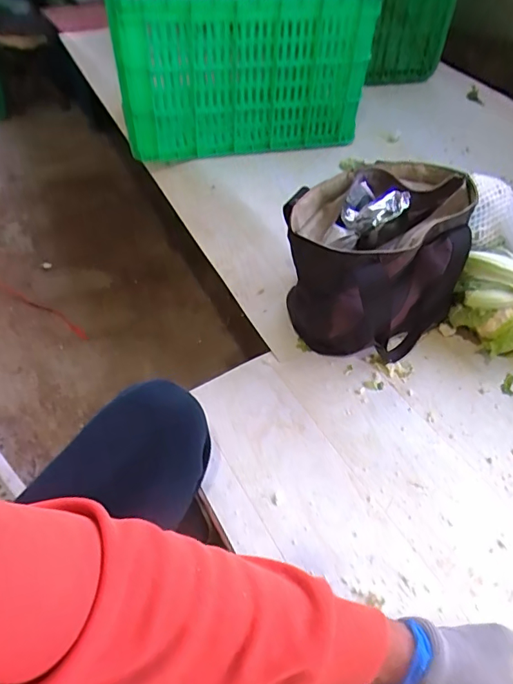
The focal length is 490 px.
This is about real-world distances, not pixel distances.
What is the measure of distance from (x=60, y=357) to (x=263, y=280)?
1.756ft

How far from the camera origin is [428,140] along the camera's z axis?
121.3 cm

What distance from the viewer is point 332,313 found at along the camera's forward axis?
64.5 centimetres

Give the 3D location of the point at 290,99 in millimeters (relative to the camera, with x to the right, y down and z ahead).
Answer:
(77, -550, 1106)

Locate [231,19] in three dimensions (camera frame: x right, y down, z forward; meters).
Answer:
(-0.051, -0.647, 0.977)

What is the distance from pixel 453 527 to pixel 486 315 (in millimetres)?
304

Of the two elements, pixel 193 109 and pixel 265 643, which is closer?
pixel 265 643

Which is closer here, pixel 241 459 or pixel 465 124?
pixel 241 459

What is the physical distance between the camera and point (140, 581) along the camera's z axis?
0.945 feet

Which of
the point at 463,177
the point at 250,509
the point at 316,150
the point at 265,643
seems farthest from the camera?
the point at 316,150

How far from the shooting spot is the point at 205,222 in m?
1.063

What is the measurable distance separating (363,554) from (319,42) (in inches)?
40.34

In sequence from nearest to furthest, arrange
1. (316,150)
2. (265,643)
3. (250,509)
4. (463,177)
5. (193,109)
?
(265,643) → (250,509) → (463,177) → (193,109) → (316,150)

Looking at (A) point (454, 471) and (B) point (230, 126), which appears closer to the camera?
(A) point (454, 471)

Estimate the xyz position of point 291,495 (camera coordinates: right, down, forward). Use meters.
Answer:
(0.041, 0.179, 0.568)

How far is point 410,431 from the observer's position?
63.1 centimetres

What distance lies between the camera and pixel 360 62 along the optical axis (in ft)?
3.550

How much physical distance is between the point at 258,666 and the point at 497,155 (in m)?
1.240

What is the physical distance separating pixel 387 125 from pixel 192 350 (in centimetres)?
75.2

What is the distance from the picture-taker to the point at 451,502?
1.833 ft

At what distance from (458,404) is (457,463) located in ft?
0.303

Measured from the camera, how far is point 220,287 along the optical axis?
1.264 m

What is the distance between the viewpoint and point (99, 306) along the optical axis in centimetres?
121.1
